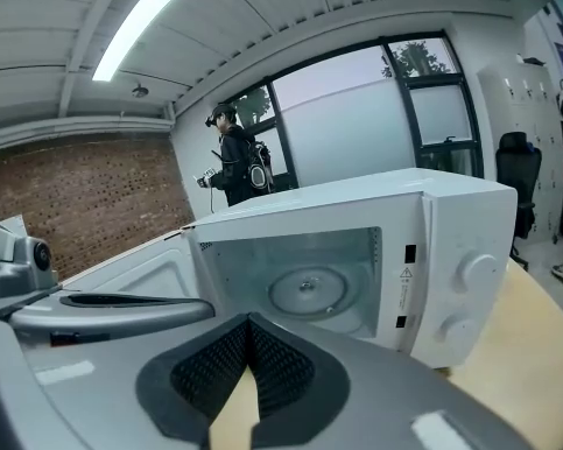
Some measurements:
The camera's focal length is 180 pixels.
Operator: What is the depth value of the plate near <308, 285>?
Robot: approximately 0.39 m
Operator: the depth at the spot at <273, 227>?
Robot: approximately 0.22 m
Operator: Given the spot at <361, 315> and the spot at <126, 195>, return the one closer to the camera.
Robot: the spot at <361, 315>
Operator: What's the range from the camera to the spot at <164, 181>?
Robot: approximately 2.56 m
Operator: distance camera the spot at <194, 162>
Robot: approximately 2.69 m
Operator: Range to the spot at <187, 93>?
Robot: approximately 2.20 m
Operator: Camera distance of the spot at <153, 164>?
Robot: approximately 2.36 m
